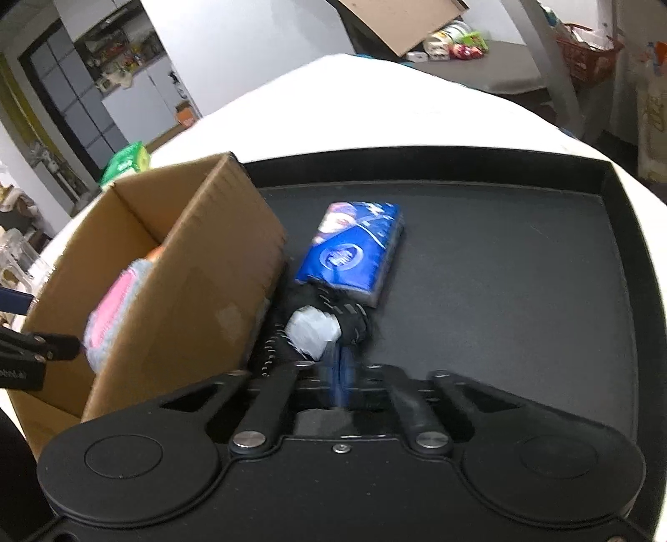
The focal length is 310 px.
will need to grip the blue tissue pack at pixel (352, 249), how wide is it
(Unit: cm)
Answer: 4.9 cm.
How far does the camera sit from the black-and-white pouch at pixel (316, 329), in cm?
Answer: 14.5 cm.
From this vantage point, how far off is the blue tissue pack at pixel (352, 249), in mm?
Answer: 176 mm.
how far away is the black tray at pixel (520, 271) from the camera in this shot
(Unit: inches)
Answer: 6.2 in.
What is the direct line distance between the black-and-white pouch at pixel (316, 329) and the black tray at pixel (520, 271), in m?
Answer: 0.119 m.
